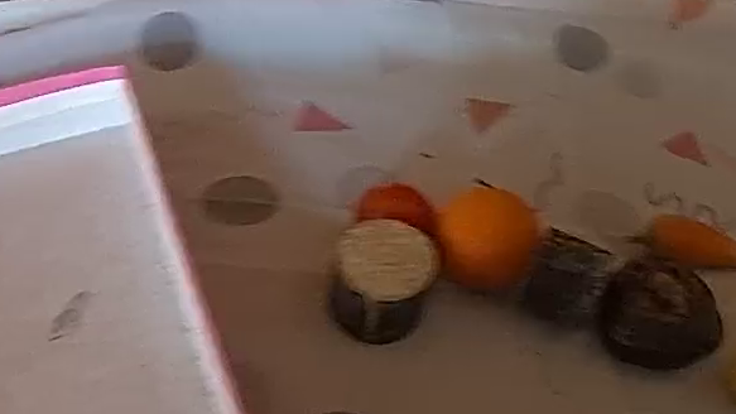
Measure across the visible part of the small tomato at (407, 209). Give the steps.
True span ≈ 2.8 cm
Edges: (362, 197), (436, 217)
Span in pixels = sqrt((436 - 362)^2 + (217 - 197)^2) = 77 px
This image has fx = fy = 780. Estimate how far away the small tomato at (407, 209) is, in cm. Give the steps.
Depth = focal length * true span / span in pixels = 780 * 2.8 / 77 = 28.4 cm
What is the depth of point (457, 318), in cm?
27.7
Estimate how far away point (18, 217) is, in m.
0.290
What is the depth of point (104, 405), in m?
0.234
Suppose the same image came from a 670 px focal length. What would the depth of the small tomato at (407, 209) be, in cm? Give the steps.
Depth = focal length * true span / span in pixels = 670 * 2.8 / 77 = 24.4 cm
